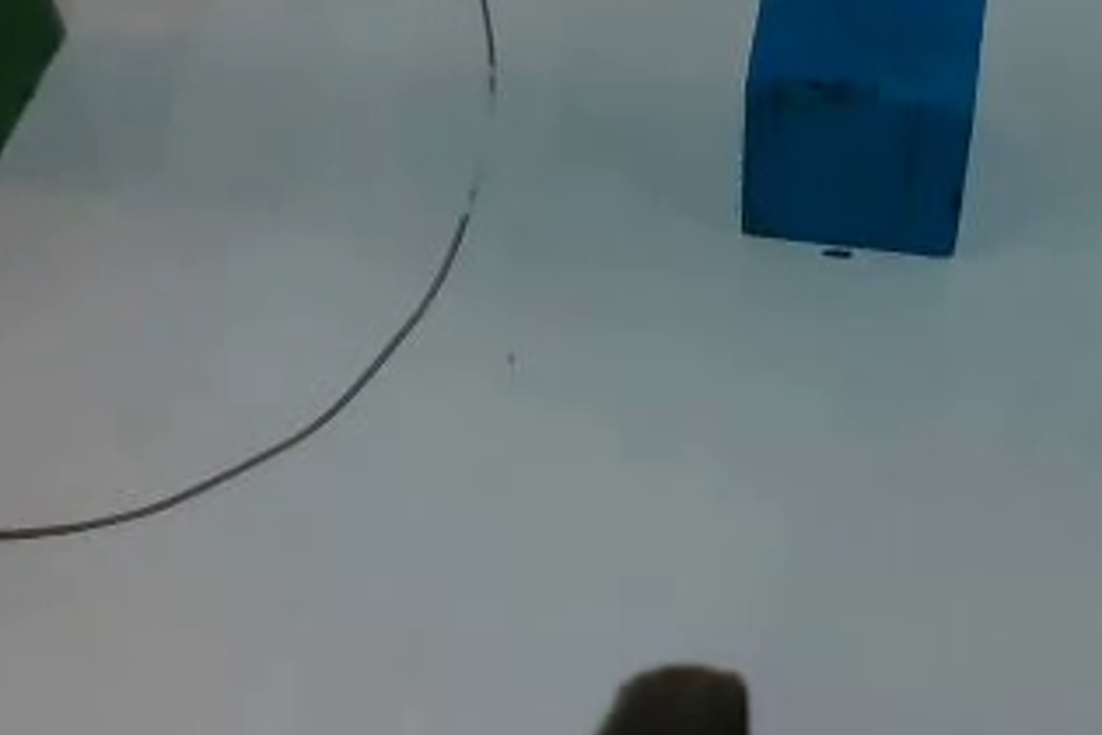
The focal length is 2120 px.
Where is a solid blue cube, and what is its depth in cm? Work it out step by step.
Location: (865, 92)
Endpoints: (745, 83), (975, 109)
Size in the image = √((975 - 745)² + (109 - 83)²) = 231 px
Actual size ≈ 4.8 cm
Depth = focal length · actual size / size in the image = 2120 · 4.8 / 231 = 44.1 cm
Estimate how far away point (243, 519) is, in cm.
43.3
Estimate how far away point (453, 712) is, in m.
0.405
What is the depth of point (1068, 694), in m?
0.410
